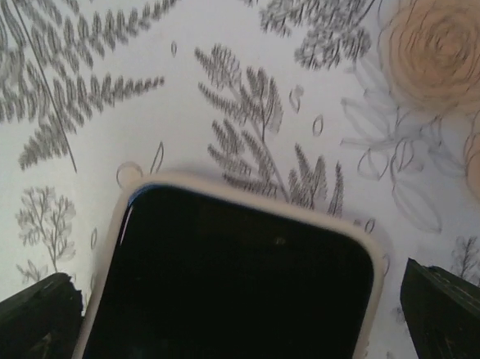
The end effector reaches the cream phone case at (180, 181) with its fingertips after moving 0.8 in left, 0.9 in up and 0.8 in forward.
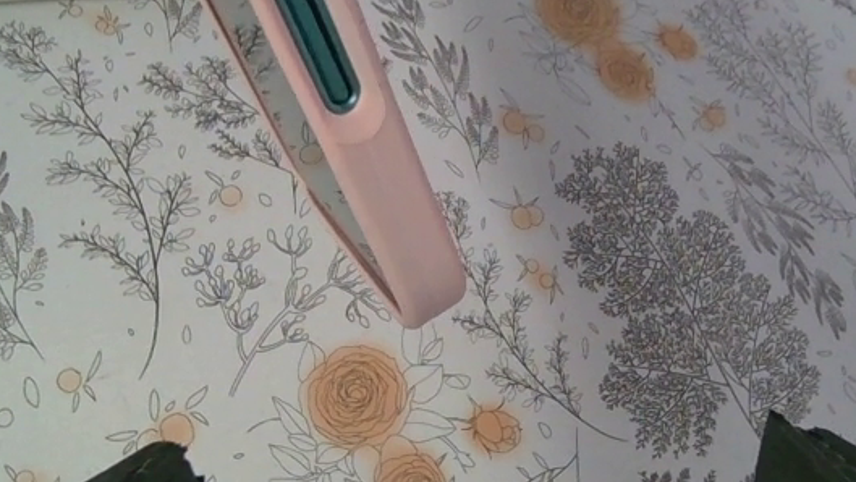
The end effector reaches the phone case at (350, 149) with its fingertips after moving 0.8 in left, 1.7 in up and 0.5 in forward.
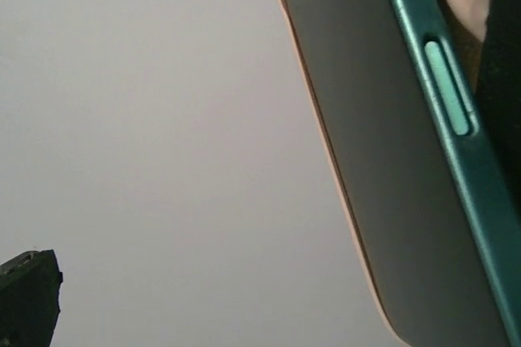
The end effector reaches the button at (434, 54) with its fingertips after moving 1.2 in right, 2.0 in up and 0.0 in back.
